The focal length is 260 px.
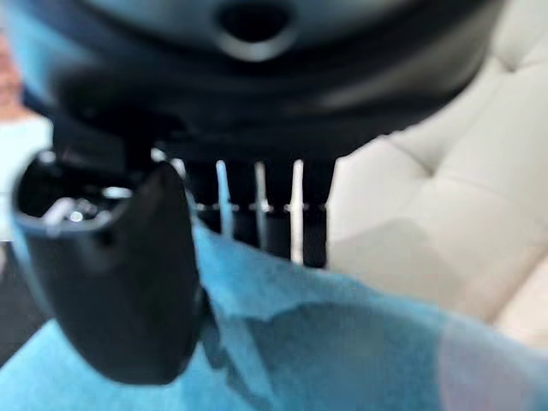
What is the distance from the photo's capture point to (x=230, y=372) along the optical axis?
0.089m

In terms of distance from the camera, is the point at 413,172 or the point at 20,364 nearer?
the point at 20,364

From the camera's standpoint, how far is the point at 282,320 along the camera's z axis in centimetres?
9.6

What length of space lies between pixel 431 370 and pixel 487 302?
0.955ft

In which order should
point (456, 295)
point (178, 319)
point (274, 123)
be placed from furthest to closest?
point (456, 295) > point (178, 319) > point (274, 123)

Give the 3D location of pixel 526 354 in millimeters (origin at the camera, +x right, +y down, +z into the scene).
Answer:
(94, 53, 95)

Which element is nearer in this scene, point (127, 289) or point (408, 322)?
point (127, 289)

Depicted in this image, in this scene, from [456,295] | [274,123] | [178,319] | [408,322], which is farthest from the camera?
[456,295]

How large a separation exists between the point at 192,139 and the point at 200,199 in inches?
2.55

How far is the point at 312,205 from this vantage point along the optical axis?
0.130m

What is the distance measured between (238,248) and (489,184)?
1.235ft

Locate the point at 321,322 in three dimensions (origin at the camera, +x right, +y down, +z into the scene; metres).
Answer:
(0.018, 0.041, 0.097)

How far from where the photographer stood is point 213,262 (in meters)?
0.105

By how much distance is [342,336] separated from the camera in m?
0.096

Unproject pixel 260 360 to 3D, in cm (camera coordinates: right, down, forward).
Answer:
(-0.5, 5.1, 9.0)

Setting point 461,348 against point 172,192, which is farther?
point 461,348

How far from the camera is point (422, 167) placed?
374 millimetres

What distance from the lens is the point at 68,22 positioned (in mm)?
41

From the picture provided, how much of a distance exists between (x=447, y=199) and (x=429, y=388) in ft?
1.060

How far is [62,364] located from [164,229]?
0.059 meters

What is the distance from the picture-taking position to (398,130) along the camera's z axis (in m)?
0.066

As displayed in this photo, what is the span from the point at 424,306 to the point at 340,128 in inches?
3.70

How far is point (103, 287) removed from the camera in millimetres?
61
